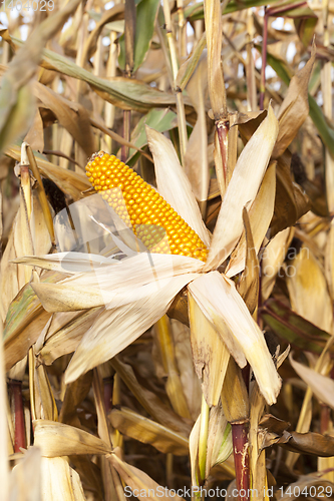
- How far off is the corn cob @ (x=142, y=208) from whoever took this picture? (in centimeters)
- 56.9 centimeters
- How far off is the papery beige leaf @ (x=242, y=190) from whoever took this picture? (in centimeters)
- 55.6 centimeters
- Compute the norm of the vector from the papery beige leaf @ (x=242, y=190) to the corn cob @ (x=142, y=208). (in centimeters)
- 10.3 centimeters
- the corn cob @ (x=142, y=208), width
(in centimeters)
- 4.6 centimeters
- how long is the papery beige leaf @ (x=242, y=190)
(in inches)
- 6.8 inches
